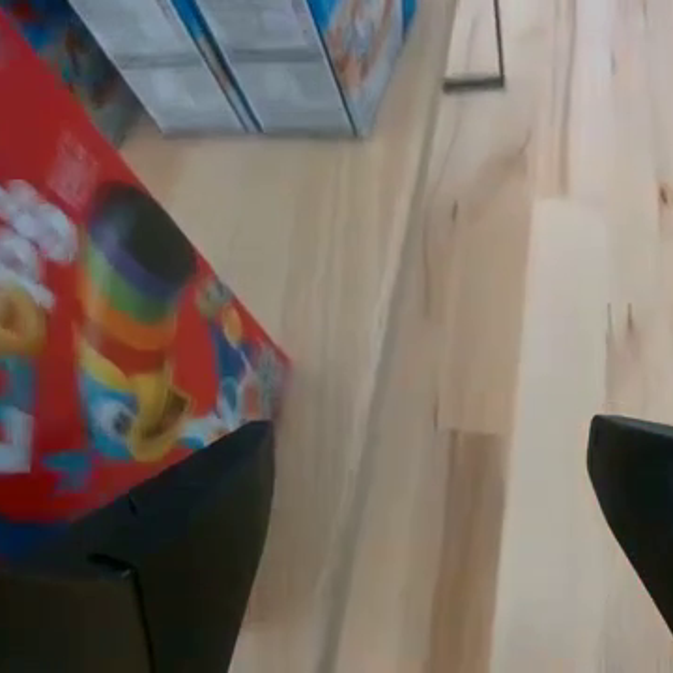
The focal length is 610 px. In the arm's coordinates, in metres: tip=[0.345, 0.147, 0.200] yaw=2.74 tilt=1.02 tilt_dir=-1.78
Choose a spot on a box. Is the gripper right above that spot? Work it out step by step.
Box: pixel (150, 30)
Where the gripper would land: (531, 646)
Error right in the picture ~ -0.076 m
Error up in the picture ~ 0.144 m
Picture right, in the arm's axes = (cos(yaw), sin(yaw)) = (cos(2.74), sin(2.74)) = (-0.920, 0.391)
Picture up, in the arm's axes = (-sin(yaw), cos(yaw)) = (-0.391, -0.920)
Move = error right * picture right + error up * picture up = -0.076 * (-0.920, 0.391) + 0.144 * (-0.391, -0.920) = (0.014, -0.162) m
Target = tip + move = (0.345, 0.147) + (0.014, -0.162) = (0.359, -0.015) m
Distance to move = sqrt(0.014**2 + (-0.162)**2) = 0.163 m
Lined up (within 0.02 m)? 0.163 >= 0.02, so no
